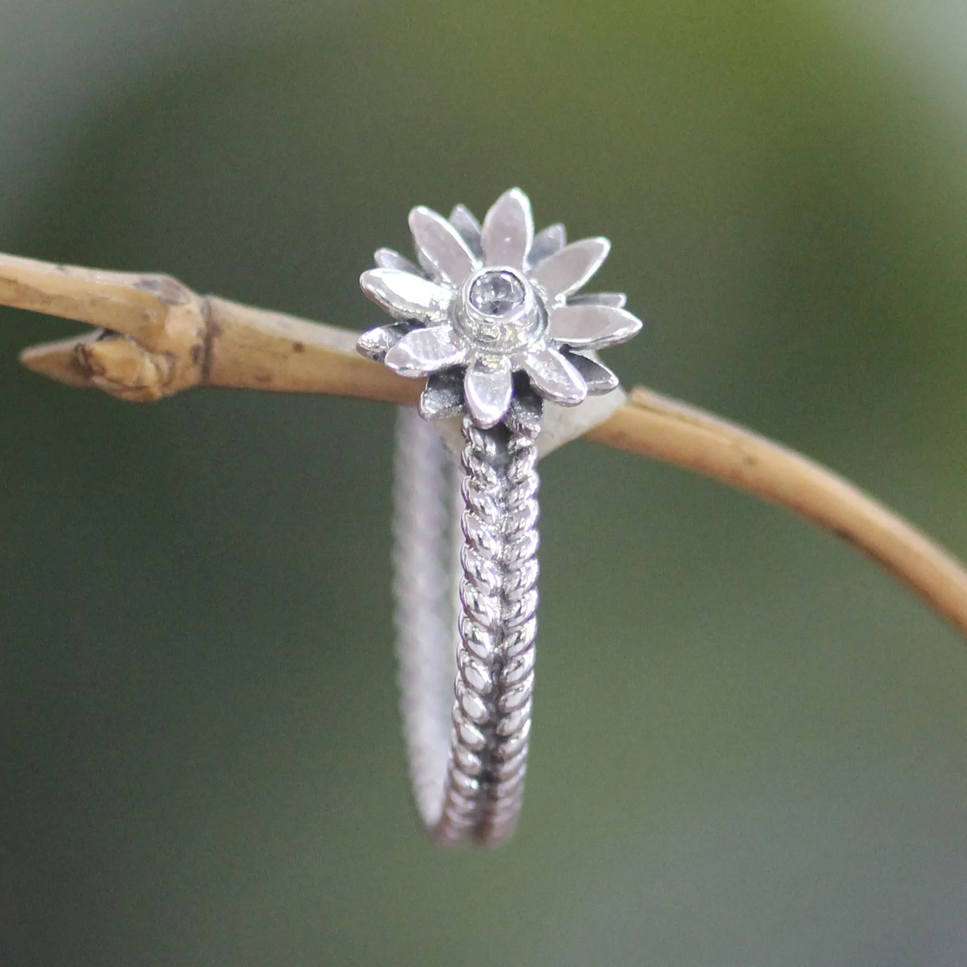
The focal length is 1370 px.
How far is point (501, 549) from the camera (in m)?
0.051
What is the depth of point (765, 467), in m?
0.058
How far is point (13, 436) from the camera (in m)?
0.071
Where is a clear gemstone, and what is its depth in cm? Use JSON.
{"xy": [497, 293], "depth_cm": 5.1}
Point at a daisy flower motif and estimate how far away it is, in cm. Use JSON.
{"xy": [494, 312], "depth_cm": 5.1}
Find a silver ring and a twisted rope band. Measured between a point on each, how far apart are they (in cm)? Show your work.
Silver ring: pixel (482, 503), depth ≈ 5.0 cm
Twisted rope band: pixel (486, 622), depth ≈ 5.1 cm
Offset across the image ≈ 0.4 cm
Depth offset = 5.1 − 5.0 = 0.1 cm
Total distance = √(offset across the image² + depth offset²) = √(0.4² + 0.1²) = 0.4 cm
